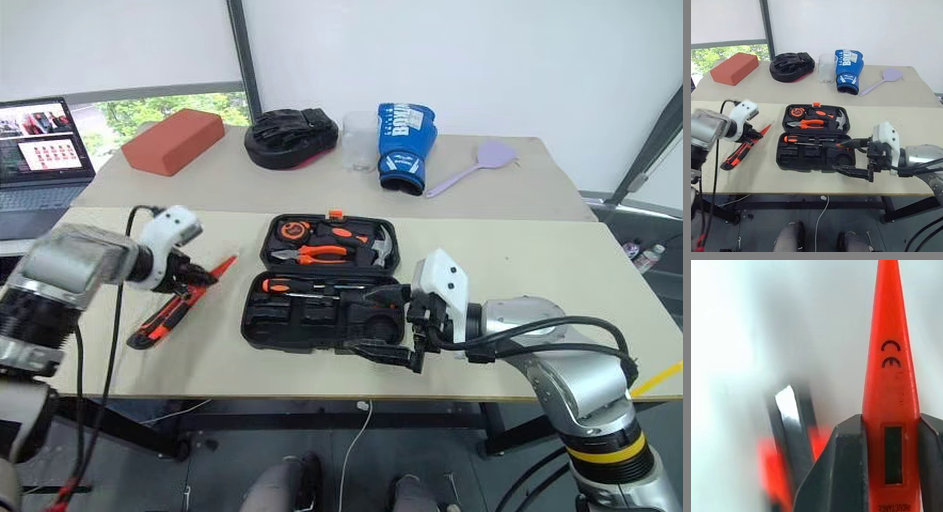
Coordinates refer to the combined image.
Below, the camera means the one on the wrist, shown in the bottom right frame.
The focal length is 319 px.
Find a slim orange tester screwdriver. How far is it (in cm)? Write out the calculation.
Pixel: (889, 416)
Endpoints: (862, 405), (918, 404)
Size in pixels = √((918 − 862)² + (405 − 404)²) = 56 px
Actual size ≈ 1.6 cm
Depth = focal length × actual size / size in pixels = 319 × 1.6 / 56 = 9.1 cm
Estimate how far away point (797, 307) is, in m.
0.143
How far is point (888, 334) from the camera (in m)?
0.089
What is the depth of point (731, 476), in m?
0.136
